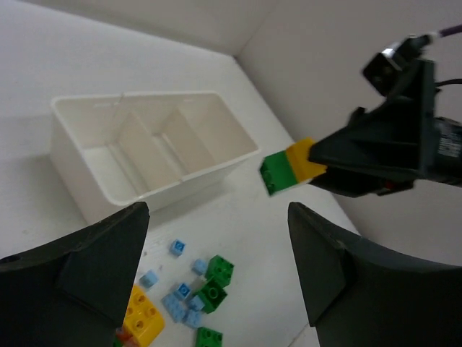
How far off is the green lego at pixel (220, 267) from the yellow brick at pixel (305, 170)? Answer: About 220 mm
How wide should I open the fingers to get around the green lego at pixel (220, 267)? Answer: About 36 mm
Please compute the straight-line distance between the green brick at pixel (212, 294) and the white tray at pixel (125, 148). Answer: About 241 mm
